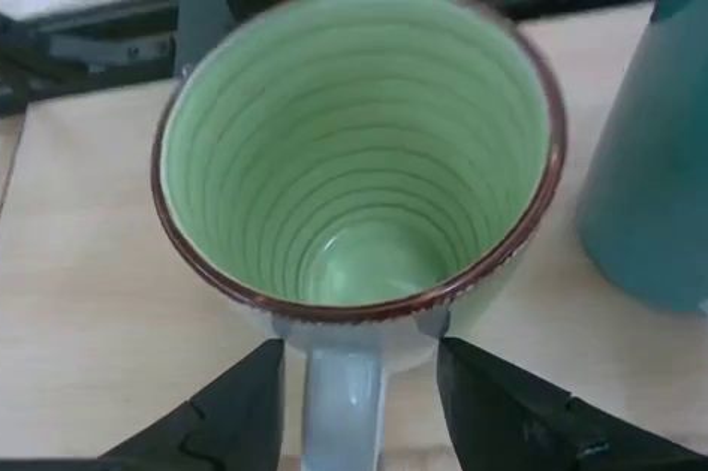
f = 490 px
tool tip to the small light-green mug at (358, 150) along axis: 5.0 cm.
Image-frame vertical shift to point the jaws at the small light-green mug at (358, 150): Up.
